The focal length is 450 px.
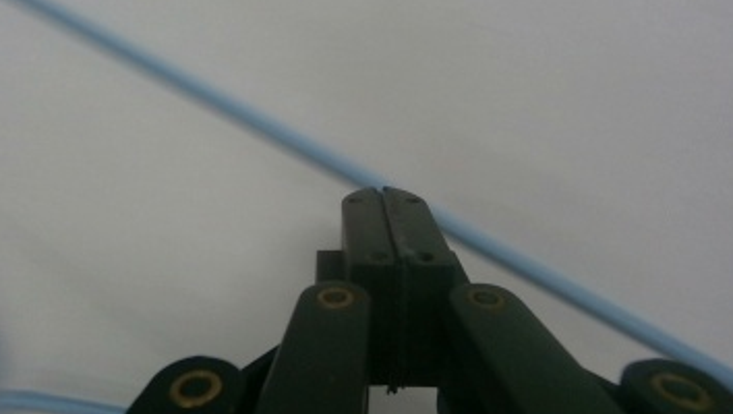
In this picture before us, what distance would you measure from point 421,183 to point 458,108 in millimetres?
28

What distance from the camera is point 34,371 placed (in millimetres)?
119

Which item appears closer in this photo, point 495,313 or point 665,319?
point 495,313

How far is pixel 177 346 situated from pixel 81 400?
2.9 cm

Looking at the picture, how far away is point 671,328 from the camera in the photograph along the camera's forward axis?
0.396 feet

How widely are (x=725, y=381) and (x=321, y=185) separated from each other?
115mm

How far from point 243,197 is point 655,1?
0.487 feet

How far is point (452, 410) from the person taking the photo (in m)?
0.071

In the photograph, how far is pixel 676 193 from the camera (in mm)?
132

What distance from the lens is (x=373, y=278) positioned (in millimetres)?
74

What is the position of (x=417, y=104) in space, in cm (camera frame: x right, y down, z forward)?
(1.6, -3.2, 14.3)

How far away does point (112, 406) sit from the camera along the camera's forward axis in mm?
116

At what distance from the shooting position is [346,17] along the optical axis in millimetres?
153

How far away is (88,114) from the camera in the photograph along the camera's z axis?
0.470 feet

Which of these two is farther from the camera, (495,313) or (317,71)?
(317,71)

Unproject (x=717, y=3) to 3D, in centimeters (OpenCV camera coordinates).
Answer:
(11.3, -6.6, 15.2)

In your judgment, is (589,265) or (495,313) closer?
(495,313)
